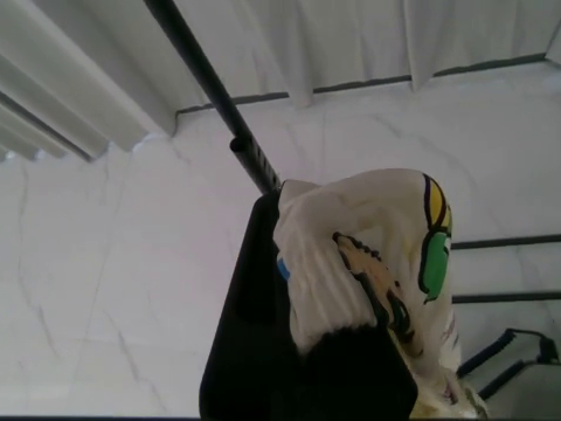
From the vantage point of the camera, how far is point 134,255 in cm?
132.6

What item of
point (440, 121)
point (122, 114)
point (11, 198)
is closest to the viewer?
point (440, 121)

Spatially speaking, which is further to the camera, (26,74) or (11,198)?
(11,198)

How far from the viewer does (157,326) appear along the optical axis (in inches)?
47.14

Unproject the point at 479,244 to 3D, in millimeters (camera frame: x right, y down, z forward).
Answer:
(529, 93, 1049)

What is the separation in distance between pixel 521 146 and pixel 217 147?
3.176 feet

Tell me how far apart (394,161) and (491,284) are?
1.436ft

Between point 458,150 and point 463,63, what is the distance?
295 millimetres

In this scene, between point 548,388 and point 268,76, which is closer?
point 548,388

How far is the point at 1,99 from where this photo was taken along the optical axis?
4.183 feet

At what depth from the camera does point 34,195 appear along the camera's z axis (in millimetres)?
1579

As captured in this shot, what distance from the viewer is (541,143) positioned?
1.121 meters

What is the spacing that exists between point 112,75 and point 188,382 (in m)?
0.994

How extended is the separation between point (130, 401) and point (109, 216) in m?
0.671

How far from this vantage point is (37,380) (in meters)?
1.224

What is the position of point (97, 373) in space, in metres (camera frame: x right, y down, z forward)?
(-0.594, 0.531, 1.181)

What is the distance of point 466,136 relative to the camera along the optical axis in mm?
1185

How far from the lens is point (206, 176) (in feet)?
4.523

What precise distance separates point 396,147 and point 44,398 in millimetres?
1414

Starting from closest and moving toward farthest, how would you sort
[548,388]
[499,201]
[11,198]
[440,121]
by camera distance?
[548,388]
[499,201]
[440,121]
[11,198]

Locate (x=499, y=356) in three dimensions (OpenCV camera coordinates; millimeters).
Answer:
(525, 350, 944)

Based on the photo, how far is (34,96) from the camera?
124.7 centimetres

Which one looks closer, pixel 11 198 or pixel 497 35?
pixel 497 35
